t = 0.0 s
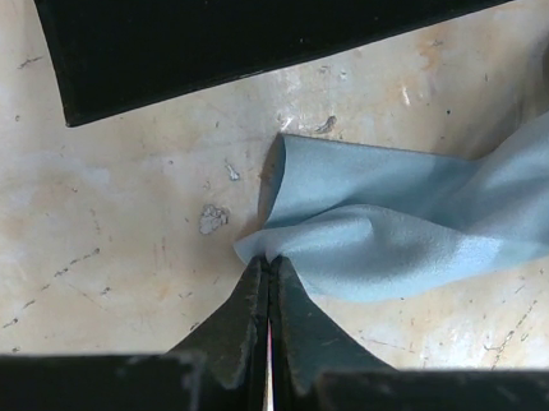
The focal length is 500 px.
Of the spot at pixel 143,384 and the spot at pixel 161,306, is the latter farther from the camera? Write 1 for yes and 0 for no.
1
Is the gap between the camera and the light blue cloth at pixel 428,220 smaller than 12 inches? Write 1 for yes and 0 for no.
1
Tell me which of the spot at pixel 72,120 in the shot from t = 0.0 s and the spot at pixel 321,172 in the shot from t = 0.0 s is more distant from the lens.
spot at pixel 321,172 in the shot from t = 0.0 s
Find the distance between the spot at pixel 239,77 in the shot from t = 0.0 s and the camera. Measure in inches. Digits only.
3.9
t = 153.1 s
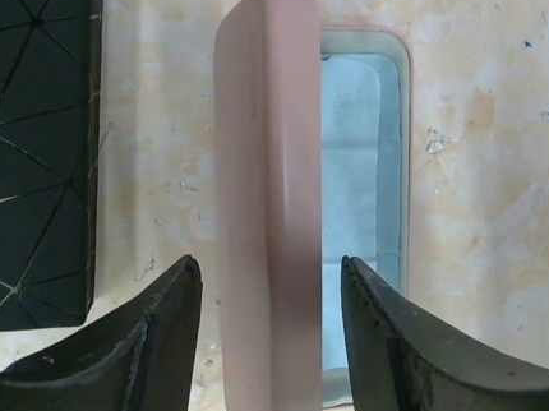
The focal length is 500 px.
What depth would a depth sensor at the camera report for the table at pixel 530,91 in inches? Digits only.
9.1
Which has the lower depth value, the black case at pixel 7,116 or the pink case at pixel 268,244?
pink case
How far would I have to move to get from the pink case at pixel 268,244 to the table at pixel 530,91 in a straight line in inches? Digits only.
6.6
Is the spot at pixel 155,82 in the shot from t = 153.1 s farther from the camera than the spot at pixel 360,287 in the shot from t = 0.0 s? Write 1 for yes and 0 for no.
1
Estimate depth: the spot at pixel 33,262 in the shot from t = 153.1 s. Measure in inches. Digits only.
6.7
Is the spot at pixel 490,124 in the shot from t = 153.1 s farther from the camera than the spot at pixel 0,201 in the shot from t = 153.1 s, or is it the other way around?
spot at pixel 490,124 in the shot from t = 153.1 s
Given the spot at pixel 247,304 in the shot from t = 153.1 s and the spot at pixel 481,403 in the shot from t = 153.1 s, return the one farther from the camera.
spot at pixel 247,304 in the shot from t = 153.1 s
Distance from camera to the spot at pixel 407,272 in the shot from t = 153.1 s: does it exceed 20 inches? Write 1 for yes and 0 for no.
0
